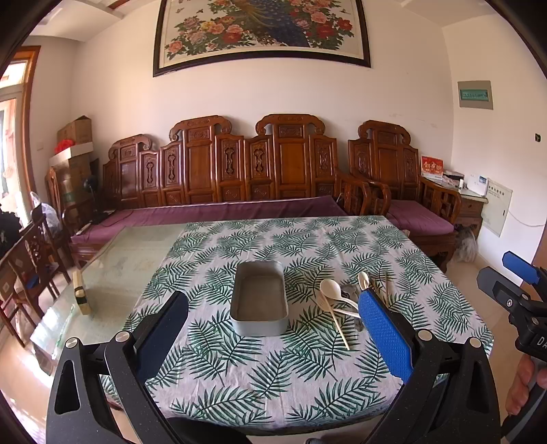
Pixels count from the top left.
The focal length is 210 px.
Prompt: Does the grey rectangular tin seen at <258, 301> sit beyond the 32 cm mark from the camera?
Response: Yes

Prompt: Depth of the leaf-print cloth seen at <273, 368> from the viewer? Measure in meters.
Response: 0.338 m

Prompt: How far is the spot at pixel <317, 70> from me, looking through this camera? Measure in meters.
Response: 1.251 m

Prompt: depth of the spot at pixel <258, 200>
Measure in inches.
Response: 60.3 in

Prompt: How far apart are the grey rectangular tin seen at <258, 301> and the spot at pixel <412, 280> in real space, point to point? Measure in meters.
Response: 0.464 m

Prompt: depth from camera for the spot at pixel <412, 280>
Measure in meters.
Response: 0.529 m

